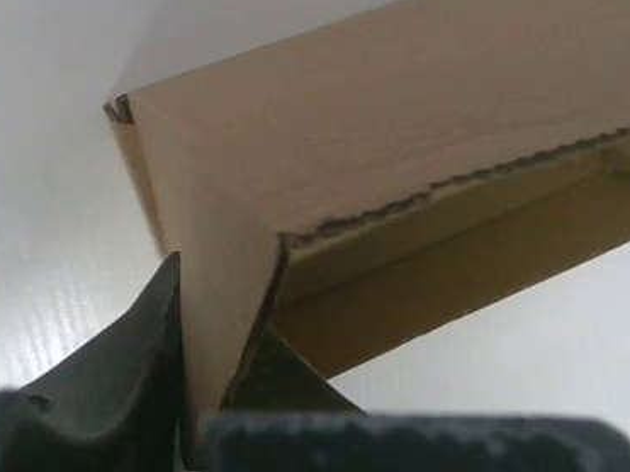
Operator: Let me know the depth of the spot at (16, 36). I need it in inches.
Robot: 8.2 inches
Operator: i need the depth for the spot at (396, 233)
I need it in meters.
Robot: 0.249 meters
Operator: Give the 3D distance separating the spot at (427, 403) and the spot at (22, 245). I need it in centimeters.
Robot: 16.8 centimeters
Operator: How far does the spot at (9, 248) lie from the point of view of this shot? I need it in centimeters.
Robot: 22.5 centimeters
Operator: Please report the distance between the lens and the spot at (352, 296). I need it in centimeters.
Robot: 24.4 centimeters
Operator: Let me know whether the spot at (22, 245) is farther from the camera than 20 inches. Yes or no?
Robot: no
